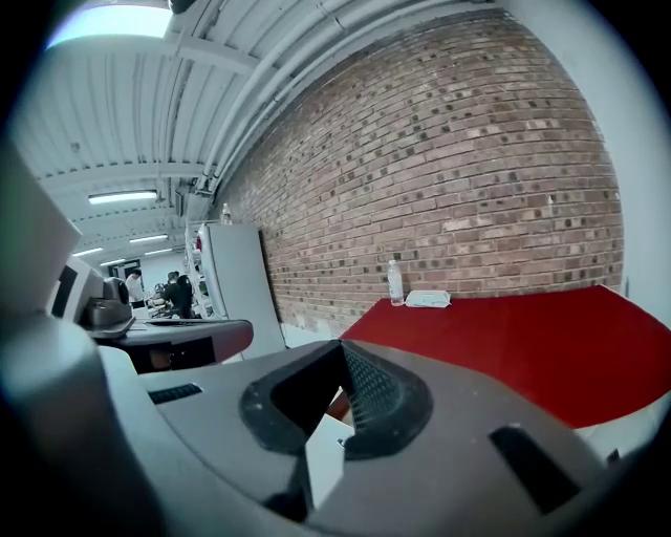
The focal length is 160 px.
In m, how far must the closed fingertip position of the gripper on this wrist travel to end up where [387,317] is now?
0.61

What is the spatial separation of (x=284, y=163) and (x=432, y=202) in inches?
49.42

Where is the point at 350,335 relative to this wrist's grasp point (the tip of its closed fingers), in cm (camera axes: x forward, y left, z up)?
(46.3, -5.6, -21.1)

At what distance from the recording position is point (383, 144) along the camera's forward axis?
740 millimetres

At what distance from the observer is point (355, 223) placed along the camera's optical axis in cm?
94.9

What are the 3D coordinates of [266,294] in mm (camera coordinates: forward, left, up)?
(1616, 765, -313)

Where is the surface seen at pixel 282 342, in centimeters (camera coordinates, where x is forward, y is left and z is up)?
(170.8, 65.0, -91.0)

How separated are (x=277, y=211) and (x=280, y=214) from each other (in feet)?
0.21

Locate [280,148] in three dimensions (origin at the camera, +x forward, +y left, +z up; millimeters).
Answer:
(1252, 540, 1101)

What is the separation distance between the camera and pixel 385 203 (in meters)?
0.82

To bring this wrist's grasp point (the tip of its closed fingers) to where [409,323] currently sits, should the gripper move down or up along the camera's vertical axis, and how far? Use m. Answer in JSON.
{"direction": "down", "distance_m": 0.170}

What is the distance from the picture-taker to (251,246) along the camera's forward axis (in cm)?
151.6

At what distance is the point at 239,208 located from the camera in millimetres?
1969

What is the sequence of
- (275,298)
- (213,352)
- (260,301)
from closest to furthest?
(213,352), (260,301), (275,298)

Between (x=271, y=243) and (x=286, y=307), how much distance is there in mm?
698

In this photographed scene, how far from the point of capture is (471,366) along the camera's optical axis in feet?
0.90

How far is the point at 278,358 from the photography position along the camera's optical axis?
0.266 feet

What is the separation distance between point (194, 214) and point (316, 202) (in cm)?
390.0

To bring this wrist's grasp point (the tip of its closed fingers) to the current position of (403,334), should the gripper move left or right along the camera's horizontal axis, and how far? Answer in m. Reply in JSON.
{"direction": "right", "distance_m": 0.233}

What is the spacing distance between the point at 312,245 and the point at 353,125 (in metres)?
0.89

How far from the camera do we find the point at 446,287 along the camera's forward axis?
0.70m

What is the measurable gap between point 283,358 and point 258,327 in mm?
1728

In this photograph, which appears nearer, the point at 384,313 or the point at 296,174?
the point at 384,313

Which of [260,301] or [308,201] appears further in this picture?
[260,301]

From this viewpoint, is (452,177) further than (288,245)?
No

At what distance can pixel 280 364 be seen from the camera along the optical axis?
0.07 meters

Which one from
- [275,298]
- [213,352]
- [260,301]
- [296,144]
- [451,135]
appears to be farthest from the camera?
[275,298]
